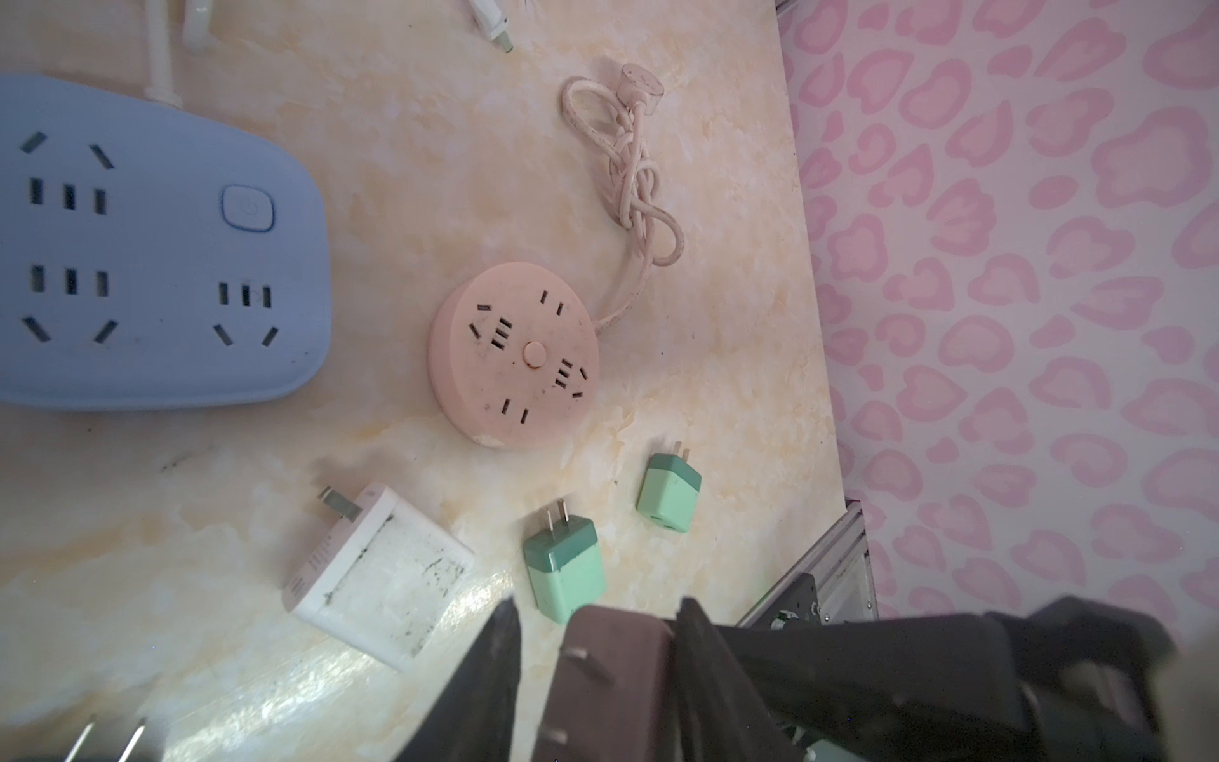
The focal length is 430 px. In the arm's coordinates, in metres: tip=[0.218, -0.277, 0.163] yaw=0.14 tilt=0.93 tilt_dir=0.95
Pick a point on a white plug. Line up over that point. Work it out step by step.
White plug: pixel (379, 579)
Where the gripper would land: (595, 621)
Error right in the image ~ -0.008 m
Error up in the image ~ -0.014 m, ignoring height (the point only appears above the landing spot because of the viewpoint)
Image right, in the arm's axes = (cos(yaw), sin(yaw)) = (cos(0.14), sin(0.14)) = (0.990, 0.140)
Image up, in the arm's axes = (-sin(yaw), cos(yaw)) = (-0.140, 0.990)
Move = error right * image right + error up * image up = -0.008 * (0.990, 0.140) + (-0.014) * (-0.140, 0.990) = (-0.006, -0.015) m
Target = tip + move = (0.218, -0.277) + (-0.006, -0.015) = (0.212, -0.292) m
Distance to move = sqrt((-0.006)**2 + (-0.015)**2) = 0.016 m
Lined up to begin with (within 0.02 m)? 0.016 < 0.02, so yes
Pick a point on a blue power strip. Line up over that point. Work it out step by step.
Blue power strip: pixel (150, 252)
Where the gripper would land: (595, 621)
Error right in the image ~ -0.087 m
Error up in the image ~ 0.097 m
Image right, in the arm's axes = (cos(yaw), sin(yaw)) = (cos(0.14), sin(0.14)) = (0.990, 0.140)
Image up, in the arm's axes = (-sin(yaw), cos(yaw)) = (-0.140, 0.990)
Move = error right * image right + error up * image up = -0.087 * (0.990, 0.140) + 0.097 * (-0.140, 0.990) = (-0.100, 0.084) m
Target = tip + move = (0.218, -0.277) + (-0.100, 0.084) = (0.118, -0.193) m
Distance to move = sqrt((-0.100)**2 + 0.084**2) = 0.131 m
Lined up to begin with (within 0.02 m)? 0.131 >= 0.02, so no
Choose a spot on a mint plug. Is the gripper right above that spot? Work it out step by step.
Mint plug: pixel (566, 569)
Where the gripper would land: (595, 621)
Error right in the image ~ 0.095 m, ignoring height (the point only appears left of the landing spot because of the viewpoint)
Error up in the image ~ -0.028 m, ignoring height (the point only appears above the landing spot because of the viewpoint)
Image right, in the arm's axes = (cos(yaw), sin(yaw)) = (cos(0.14), sin(0.14)) = (0.990, 0.140)
Image up, in the arm's axes = (-sin(yaw), cos(yaw)) = (-0.140, 0.990)
Move = error right * image right + error up * image up = 0.095 * (0.990, 0.140) + (-0.028) * (-0.140, 0.990) = (0.098, -0.014) m
Target = tip + move = (0.218, -0.277) + (0.098, -0.014) = (0.316, -0.291) m
Distance to move = sqrt(0.098**2 + (-0.014)**2) = 0.099 m
Lined up (within 0.02 m)? 0.099 >= 0.02, so no
